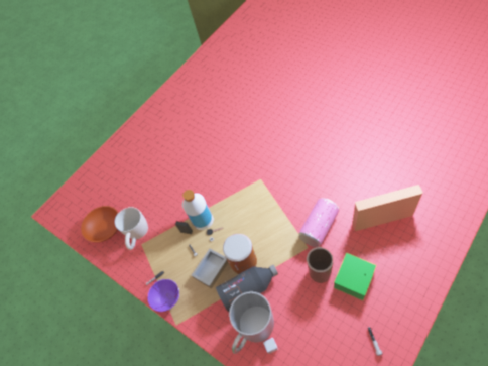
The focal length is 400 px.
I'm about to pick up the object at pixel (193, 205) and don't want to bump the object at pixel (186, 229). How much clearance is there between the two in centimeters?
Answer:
1.1 cm
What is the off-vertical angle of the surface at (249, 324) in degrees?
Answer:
90°
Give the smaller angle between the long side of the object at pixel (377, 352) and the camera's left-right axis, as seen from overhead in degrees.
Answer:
76°
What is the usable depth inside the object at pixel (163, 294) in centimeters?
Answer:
3.4 cm
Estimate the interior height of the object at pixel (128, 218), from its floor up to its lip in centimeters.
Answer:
6.4 cm
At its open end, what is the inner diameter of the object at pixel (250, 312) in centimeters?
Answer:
9.1 cm
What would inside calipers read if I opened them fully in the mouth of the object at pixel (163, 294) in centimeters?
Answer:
8.1 cm
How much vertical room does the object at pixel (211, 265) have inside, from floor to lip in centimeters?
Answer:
2.0 cm
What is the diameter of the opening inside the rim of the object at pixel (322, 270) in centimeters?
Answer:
5.8 cm
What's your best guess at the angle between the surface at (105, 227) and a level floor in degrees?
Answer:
0°
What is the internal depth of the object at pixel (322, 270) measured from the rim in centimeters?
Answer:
9.1 cm
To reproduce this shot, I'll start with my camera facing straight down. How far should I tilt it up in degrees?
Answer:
33°
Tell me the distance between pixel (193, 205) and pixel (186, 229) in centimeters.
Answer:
10.6 cm
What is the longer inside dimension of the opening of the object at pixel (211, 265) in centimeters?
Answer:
7.6 cm
